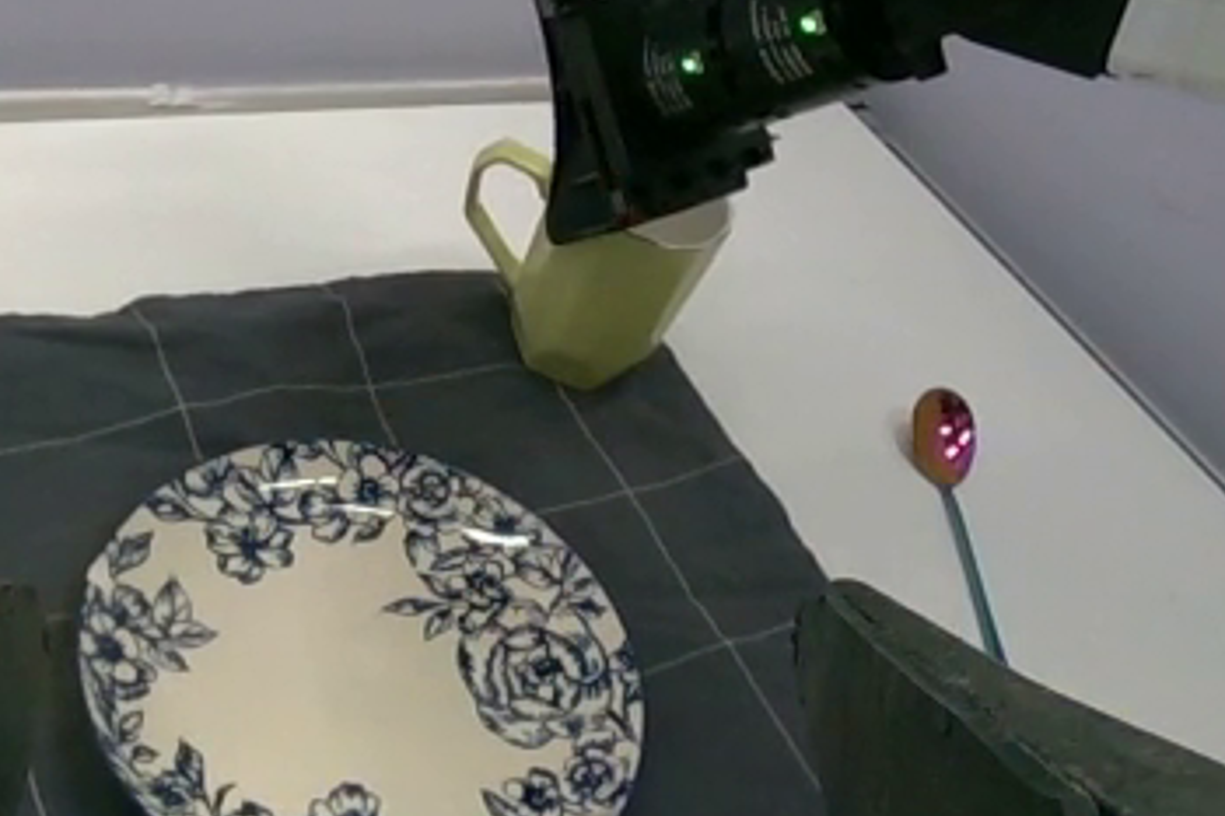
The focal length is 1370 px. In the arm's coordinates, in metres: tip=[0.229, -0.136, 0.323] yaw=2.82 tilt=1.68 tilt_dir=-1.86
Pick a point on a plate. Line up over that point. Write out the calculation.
Plate: at (369, 691)
Where the gripper would land: below the image
Error right in the image ~ 0.055 m
Error up in the image ~ 0.209 m
Image right, in the arm's axes = (cos(yaw), sin(yaw)) = (cos(2.82), sin(2.82)) = (-0.949, 0.316)
Image up, in the arm's axes = (-sin(yaw), cos(yaw)) = (-0.316, -0.949)
Move = error right * image right + error up * image up = 0.055 * (-0.949, 0.316) + 0.209 * (-0.316, -0.949) = (-0.118, -0.181) m
New position = tip + move = (0.229, -0.136) + (-0.118, -0.181) = (0.111, -0.317) m
Length of the move = sqrt((-0.118)**2 + (-0.181)**2) = 0.216 m
Already lined up (within 0.02 m)? 0.216 >= 0.02, so no
